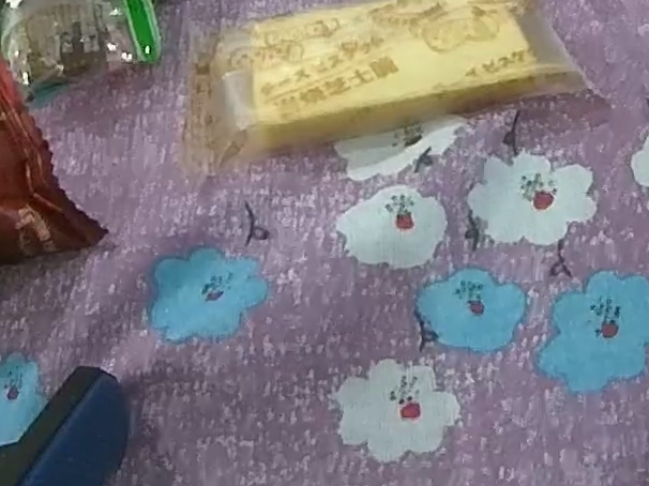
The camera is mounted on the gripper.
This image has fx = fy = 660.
Operator: camera to the biscuit pack at pixel (378, 79) distance pls
[centimeters] Tell me briefly.
Robot: The distance between the lens and the biscuit pack at pixel (378, 79) is 13.9 cm.
Operator: Can you estimate how long the biscuit pack at pixel (378, 79) is, in centimeters? Tell me briefly.
Robot: The maximum extent of the biscuit pack at pixel (378, 79) is roughly 8.7 cm.
